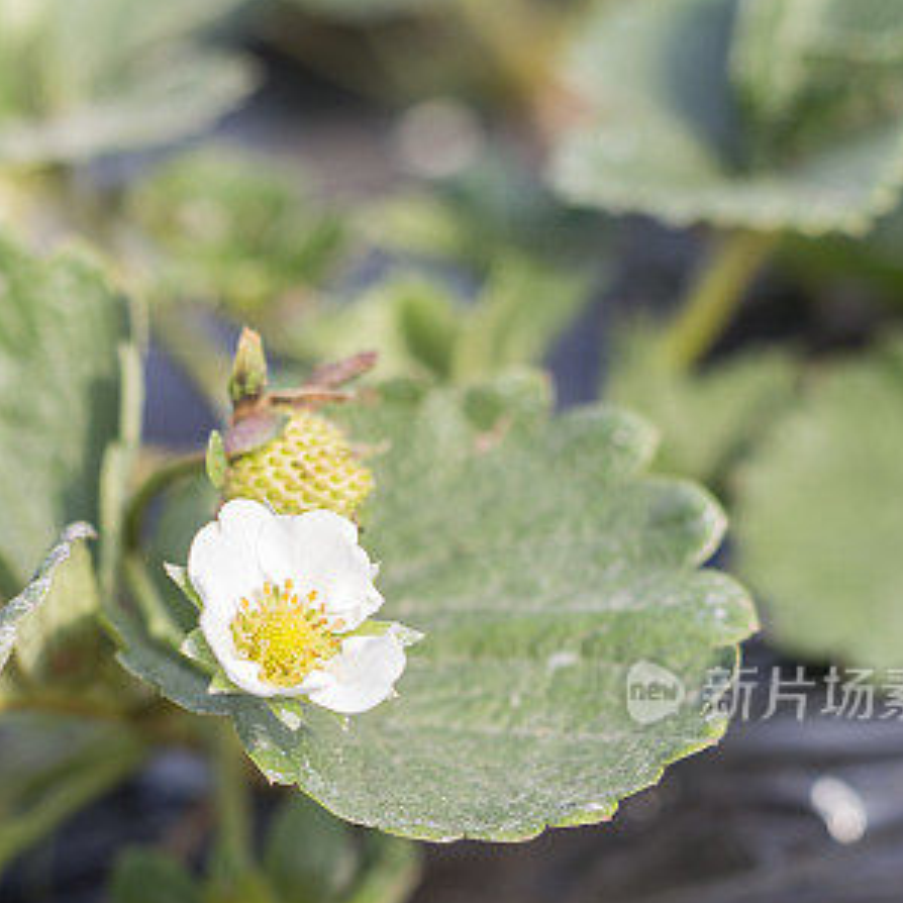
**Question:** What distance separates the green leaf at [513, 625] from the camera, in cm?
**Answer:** 30.6

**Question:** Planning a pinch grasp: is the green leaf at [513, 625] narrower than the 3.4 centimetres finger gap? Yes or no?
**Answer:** no

